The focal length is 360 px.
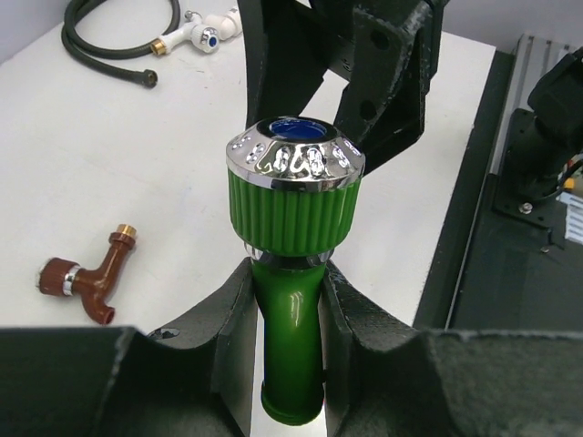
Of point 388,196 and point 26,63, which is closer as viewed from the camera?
point 388,196

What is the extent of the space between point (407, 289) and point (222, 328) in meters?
0.34

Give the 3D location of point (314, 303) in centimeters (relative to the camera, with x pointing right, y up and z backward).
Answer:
(0.7, -2.6, -11.7)

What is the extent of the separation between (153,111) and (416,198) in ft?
1.25

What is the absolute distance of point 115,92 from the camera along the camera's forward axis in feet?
1.72

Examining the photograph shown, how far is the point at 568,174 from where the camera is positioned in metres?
0.44

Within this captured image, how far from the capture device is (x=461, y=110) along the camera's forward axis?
52.9 centimetres

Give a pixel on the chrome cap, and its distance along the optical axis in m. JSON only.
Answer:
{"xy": [292, 159], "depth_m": 0.092}

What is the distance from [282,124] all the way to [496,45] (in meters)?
0.73

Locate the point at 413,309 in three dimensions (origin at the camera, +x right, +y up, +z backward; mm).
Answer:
(126, -90, -375)

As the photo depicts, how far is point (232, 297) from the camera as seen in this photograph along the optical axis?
0.326ft

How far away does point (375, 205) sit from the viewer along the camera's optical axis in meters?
0.44

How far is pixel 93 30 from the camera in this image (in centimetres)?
59.8

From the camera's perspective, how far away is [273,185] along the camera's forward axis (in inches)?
3.63

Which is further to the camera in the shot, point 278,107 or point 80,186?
point 80,186

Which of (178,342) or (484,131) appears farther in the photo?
(484,131)

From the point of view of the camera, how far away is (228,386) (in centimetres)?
6.7

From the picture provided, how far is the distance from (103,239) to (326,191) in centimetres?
38.4
